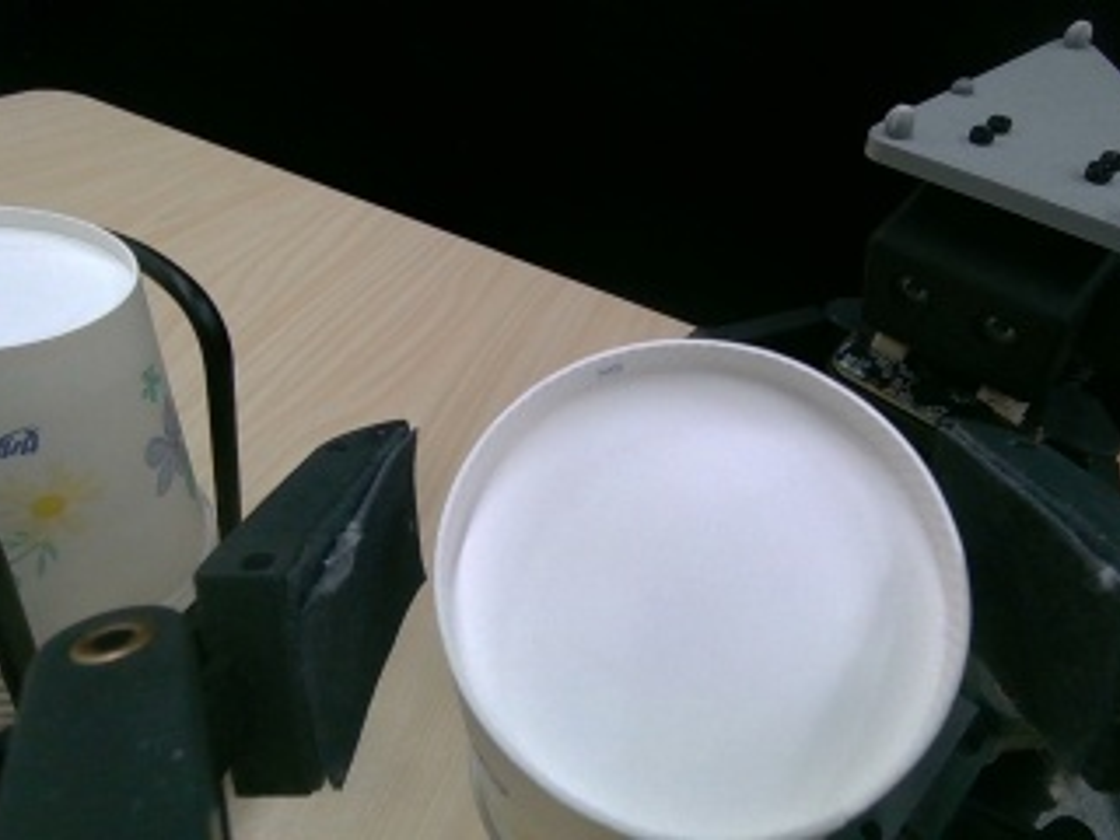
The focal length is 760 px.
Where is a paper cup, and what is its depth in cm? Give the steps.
Location: (705, 589)
Edges: (435, 589), (964, 589)
Apparent span = 964 - 435 = 529 px
Actual span ≈ 5.2 cm
Distance = focal length · actual span / apparent span = 760 · 5.2 / 529 = 7.5 cm
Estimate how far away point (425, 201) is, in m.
0.97
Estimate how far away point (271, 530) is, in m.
0.07
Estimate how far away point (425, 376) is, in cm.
38.7
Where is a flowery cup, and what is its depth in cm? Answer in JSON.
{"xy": [12, 390], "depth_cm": 13.5}
